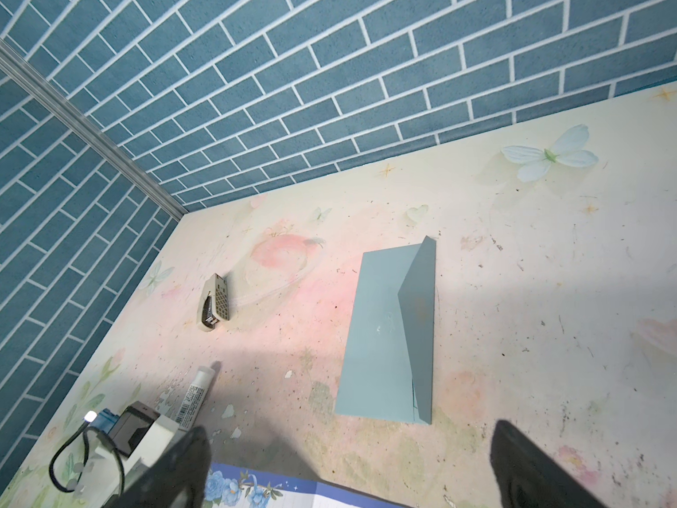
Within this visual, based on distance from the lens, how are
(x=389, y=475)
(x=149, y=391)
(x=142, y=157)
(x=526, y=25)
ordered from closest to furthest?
(x=389, y=475)
(x=526, y=25)
(x=149, y=391)
(x=142, y=157)

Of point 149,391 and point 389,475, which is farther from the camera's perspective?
point 149,391

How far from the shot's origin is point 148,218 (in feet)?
2.90

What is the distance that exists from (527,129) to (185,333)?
2.185 ft

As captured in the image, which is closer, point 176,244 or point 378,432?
point 378,432

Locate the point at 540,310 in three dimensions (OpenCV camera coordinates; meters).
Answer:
(0.210, 0.055, 0.303)

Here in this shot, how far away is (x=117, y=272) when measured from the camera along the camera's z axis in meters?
0.80

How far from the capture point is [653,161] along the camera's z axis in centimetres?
34.0

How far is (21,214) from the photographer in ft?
2.17

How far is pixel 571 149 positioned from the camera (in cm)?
40.2

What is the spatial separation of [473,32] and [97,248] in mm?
907

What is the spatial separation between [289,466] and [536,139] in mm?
524

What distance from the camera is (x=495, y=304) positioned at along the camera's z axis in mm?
327

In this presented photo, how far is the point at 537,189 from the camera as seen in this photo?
0.39m

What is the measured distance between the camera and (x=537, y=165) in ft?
1.35

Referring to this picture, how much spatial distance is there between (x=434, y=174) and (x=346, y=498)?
436 millimetres

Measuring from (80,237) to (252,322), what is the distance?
1.828ft

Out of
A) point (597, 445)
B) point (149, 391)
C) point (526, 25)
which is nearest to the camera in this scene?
point (597, 445)

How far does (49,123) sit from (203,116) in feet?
1.24

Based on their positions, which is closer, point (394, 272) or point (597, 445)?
point (597, 445)

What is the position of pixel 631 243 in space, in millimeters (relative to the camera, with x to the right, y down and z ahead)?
(301, -10, 300)

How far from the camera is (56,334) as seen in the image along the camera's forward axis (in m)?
0.68

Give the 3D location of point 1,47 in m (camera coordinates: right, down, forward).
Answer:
(-0.688, -0.394, 0.653)
